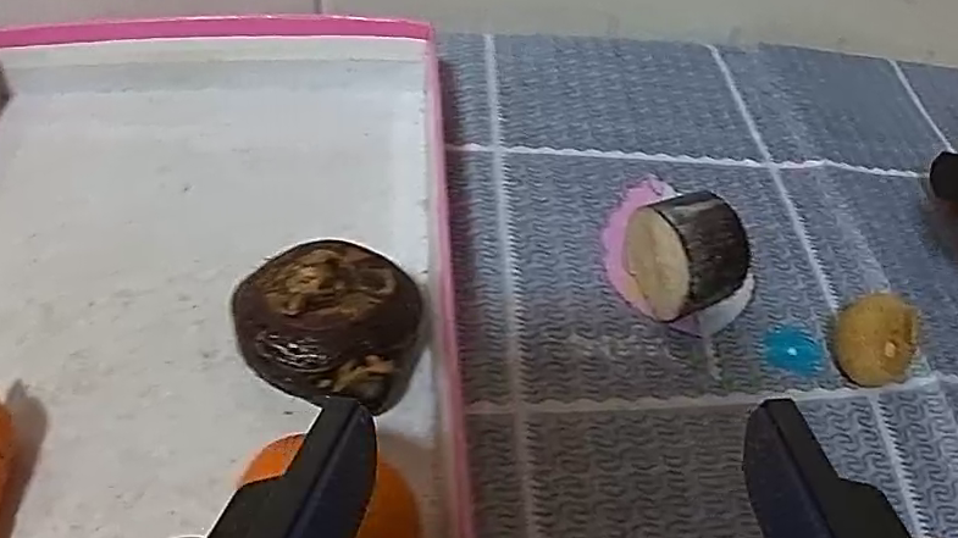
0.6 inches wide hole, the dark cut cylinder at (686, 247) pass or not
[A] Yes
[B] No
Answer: B
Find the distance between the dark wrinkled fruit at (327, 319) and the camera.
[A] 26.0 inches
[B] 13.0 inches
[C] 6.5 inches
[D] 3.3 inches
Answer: C
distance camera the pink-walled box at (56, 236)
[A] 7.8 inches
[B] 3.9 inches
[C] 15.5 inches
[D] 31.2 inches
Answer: A
